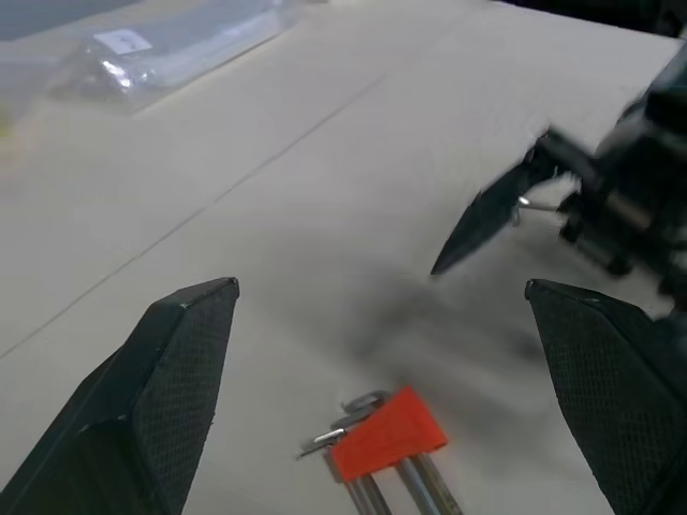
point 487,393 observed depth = 0.19 meters.
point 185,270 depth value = 0.25 meters.
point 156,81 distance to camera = 0.38 meters.
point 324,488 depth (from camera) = 0.17 meters.
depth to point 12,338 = 0.22 meters.
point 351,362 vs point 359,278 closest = Point 351,362.
